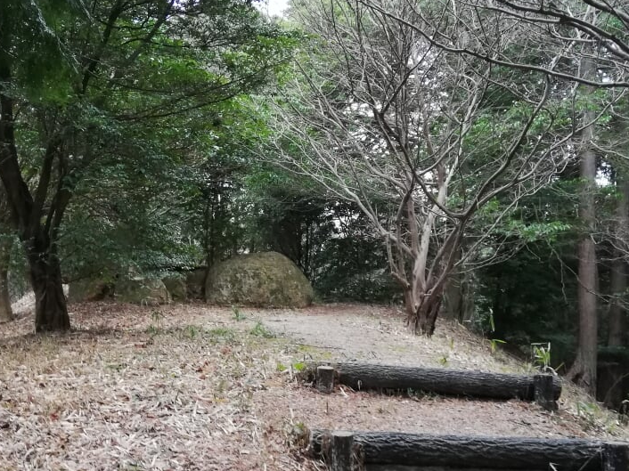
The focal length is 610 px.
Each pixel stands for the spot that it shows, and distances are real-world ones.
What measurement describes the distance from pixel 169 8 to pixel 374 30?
2.85 meters

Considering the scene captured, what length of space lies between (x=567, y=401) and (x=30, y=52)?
5160 millimetres

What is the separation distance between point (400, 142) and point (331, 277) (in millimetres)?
7786

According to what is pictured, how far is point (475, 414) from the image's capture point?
4.74m

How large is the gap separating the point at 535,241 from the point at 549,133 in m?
3.80

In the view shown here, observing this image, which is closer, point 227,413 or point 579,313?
point 227,413

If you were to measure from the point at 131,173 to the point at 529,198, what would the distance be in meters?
7.52

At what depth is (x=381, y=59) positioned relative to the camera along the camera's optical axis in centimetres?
812

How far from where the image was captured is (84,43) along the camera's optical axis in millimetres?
6039

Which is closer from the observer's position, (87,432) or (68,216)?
(87,432)

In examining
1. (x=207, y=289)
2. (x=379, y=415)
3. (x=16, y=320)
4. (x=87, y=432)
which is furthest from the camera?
(x=207, y=289)

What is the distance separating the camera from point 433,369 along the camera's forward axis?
5169 mm

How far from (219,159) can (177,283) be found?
103 inches

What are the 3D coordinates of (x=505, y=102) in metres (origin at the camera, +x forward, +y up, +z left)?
(11.42, 2.29, -3.28)

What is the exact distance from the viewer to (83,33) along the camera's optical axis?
591 centimetres

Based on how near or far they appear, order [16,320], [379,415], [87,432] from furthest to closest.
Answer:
[16,320], [379,415], [87,432]

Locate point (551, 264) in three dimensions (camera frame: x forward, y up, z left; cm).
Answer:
(1320, -63, -475)

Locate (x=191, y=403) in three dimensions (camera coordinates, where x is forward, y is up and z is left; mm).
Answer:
(4192, -1188, 870)

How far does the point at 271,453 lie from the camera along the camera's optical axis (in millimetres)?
3640

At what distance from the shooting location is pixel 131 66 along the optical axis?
6547mm

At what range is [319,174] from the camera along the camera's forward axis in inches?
425

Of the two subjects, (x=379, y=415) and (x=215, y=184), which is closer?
(x=379, y=415)

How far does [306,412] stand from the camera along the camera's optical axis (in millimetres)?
4274
